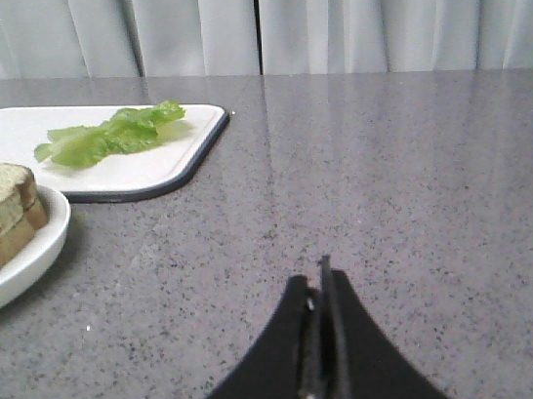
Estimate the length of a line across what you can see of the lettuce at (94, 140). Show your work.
Actual size ≈ 14.1 cm
Edges: (36, 158), (184, 114)
Size in pixels = √((184 - 36)² + (158 - 114)²) = 154 px
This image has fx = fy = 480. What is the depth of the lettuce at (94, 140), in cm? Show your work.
Depth = focal length × actual size / size in pixels = 480 × 14.1 / 154 = 43.9 cm
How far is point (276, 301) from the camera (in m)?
0.27
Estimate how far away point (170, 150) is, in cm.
46.5
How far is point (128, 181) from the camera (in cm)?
40.3
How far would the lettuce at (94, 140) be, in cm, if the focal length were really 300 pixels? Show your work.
Depth = focal length × actual size / size in pixels = 300 × 14.1 / 154 = 27.5 cm
